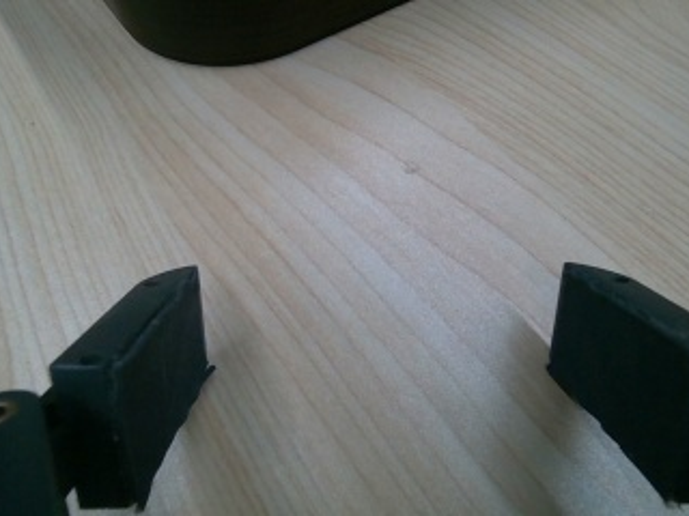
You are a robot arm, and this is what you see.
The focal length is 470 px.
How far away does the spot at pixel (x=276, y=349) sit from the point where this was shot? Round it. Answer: Estimated at 0.10 m.
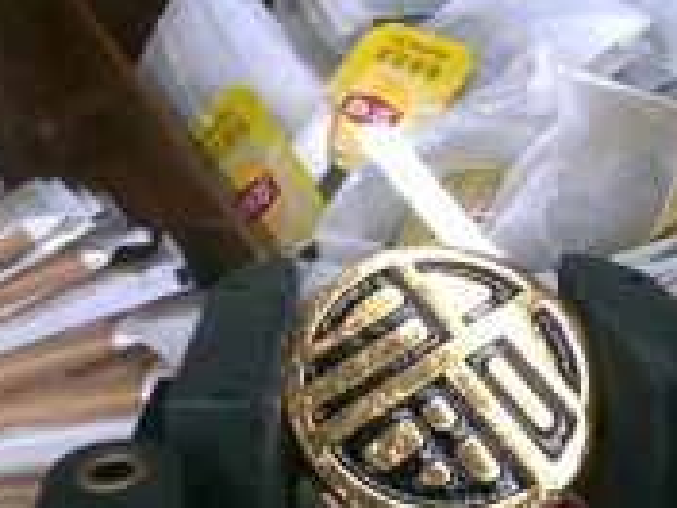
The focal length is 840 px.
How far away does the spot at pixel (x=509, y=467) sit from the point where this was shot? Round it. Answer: Estimated at 0.08 m.
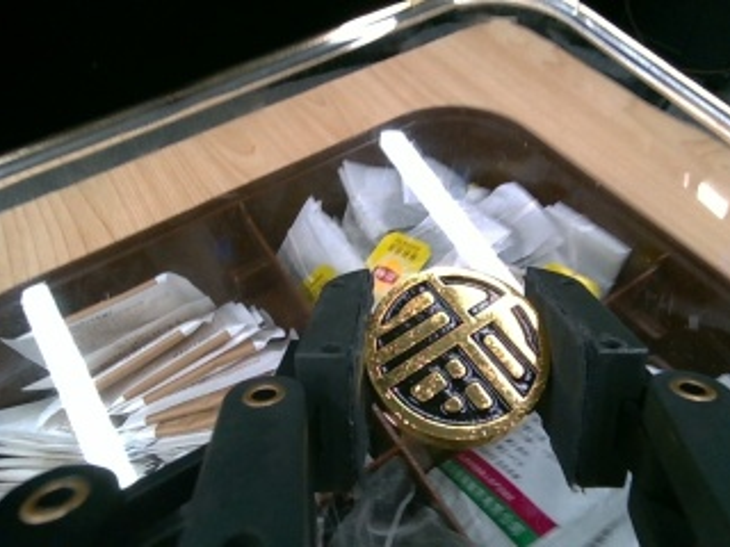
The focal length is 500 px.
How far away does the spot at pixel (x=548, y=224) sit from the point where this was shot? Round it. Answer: Estimated at 0.20 m.
